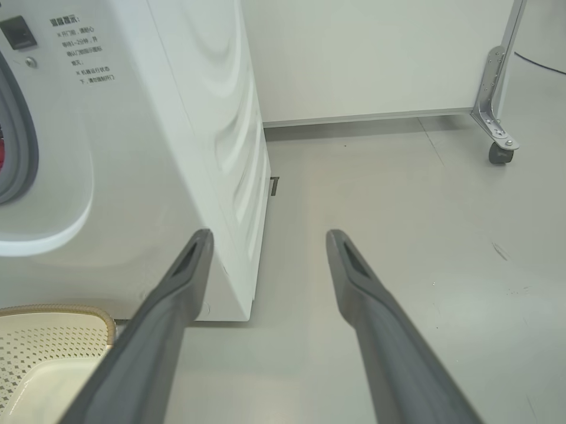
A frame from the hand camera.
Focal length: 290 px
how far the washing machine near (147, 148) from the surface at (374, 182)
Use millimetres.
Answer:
619 millimetres
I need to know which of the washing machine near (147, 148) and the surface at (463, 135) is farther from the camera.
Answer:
the surface at (463, 135)
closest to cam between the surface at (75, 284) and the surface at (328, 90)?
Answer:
the surface at (75, 284)
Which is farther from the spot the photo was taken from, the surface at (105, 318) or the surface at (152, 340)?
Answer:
the surface at (105, 318)
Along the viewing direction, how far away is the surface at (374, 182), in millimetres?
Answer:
762 millimetres
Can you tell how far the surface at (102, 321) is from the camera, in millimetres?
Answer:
371 millimetres
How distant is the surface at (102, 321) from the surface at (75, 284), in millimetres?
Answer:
86 millimetres
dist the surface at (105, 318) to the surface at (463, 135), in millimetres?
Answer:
967 millimetres
